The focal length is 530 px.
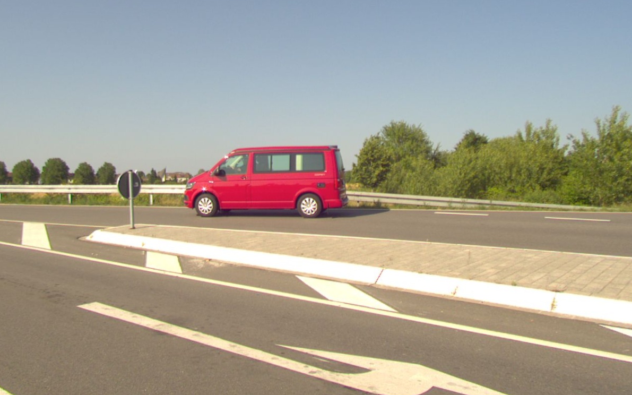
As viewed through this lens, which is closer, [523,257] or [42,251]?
[523,257]

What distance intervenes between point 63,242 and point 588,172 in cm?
3028

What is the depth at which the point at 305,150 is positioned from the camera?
47.8 ft

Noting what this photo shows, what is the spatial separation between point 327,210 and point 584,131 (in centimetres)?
2352

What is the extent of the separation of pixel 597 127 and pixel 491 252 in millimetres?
27607

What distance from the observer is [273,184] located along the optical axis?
14.6 m

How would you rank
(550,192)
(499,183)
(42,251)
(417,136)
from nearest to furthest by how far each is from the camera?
(42,251)
(550,192)
(499,183)
(417,136)

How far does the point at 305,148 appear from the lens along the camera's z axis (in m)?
14.6

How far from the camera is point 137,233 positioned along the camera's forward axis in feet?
35.5

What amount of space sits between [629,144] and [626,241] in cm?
2296

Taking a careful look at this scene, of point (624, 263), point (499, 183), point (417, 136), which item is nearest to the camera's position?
point (624, 263)

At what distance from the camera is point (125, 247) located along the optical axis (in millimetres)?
10006

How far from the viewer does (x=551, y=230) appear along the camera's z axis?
12.4 metres

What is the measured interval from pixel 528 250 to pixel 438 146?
204 feet

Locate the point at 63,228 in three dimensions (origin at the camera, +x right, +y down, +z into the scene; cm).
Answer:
(-642, 77, 1304)

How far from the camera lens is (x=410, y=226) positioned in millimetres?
13007

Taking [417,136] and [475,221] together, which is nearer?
[475,221]

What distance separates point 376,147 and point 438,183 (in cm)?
474

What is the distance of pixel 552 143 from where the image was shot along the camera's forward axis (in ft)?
125

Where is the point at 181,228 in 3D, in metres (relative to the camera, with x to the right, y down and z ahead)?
(-3.29, 0.74, 12.75)

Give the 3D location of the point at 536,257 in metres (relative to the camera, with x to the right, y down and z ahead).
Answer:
(3.06, 0.80, 7.80)

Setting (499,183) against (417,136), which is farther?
(417,136)

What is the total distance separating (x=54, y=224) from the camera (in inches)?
550
